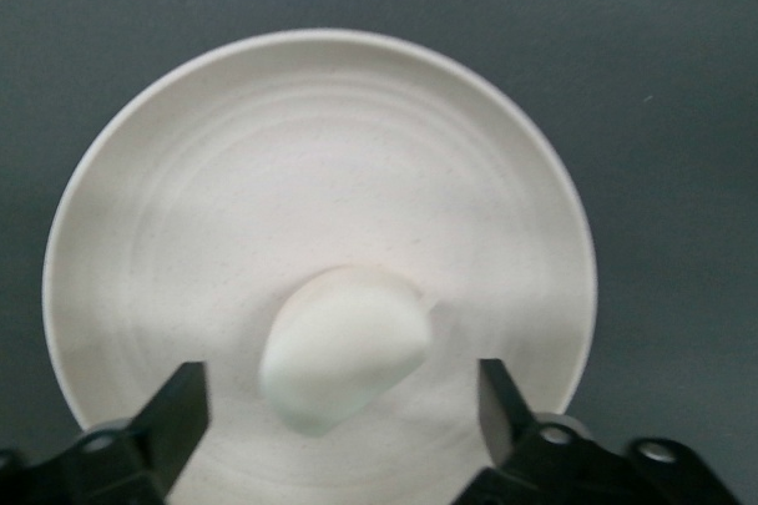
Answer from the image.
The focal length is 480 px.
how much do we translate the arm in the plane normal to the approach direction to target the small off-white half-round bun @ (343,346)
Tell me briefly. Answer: The offset is 2 mm left and 8 mm up.
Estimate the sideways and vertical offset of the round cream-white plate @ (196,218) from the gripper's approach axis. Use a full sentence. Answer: It's 60 mm left and 57 mm up in the gripper's frame.
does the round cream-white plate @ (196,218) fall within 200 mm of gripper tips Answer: yes
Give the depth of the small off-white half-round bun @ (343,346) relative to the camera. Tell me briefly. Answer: I'd say 188 mm.
